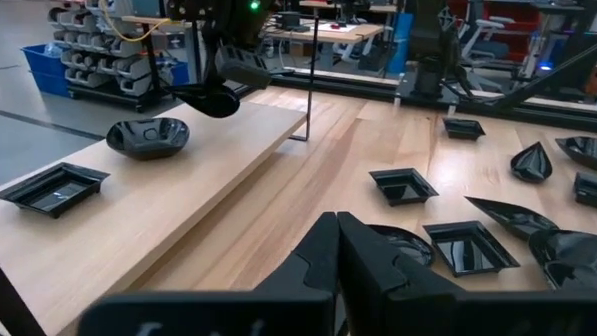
Q1. Estimate the camera's range to pixel [35, 321].
A1. 18.1 cm

Q2. pixel [102, 46] further than 500 cm from cam
Answer yes or no.
A2. no

Q3. Give me the depth of pixel [352, 122].
A3. 58.7 cm

